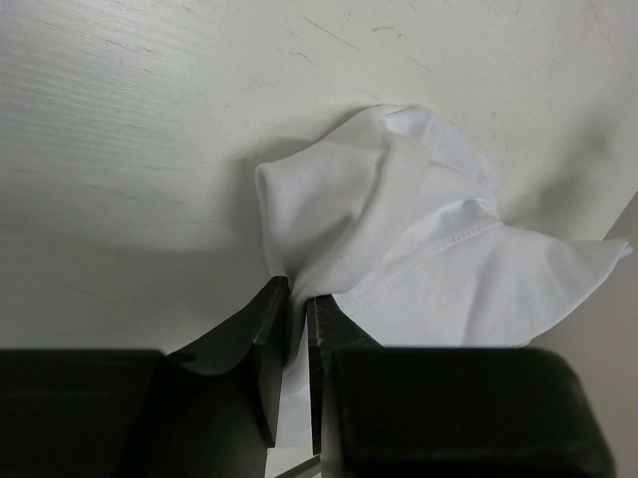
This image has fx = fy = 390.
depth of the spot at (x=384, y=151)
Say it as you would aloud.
Sixteen centimetres.
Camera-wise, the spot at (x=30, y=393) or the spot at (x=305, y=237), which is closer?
The spot at (x=30, y=393).
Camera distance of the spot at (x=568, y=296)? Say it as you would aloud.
Twenty-four centimetres.
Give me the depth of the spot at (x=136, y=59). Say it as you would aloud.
Ten centimetres.
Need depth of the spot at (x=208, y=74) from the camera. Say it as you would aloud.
Eleven centimetres.
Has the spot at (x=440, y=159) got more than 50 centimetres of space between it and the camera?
No.
